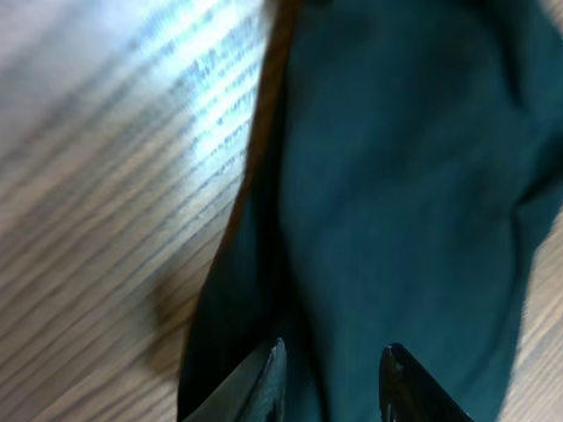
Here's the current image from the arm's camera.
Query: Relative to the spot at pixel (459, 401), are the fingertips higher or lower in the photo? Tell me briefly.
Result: The fingertips are higher in the photo.
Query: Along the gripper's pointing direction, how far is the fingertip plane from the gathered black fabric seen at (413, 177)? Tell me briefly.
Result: 4.8 inches in the pointing direction.
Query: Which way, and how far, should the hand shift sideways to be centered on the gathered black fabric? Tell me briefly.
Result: 1.6 inches to the right, roughly.
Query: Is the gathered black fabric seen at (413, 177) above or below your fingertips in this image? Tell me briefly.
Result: The gathered black fabric seen at (413, 177) appears above the fingertips in the image.
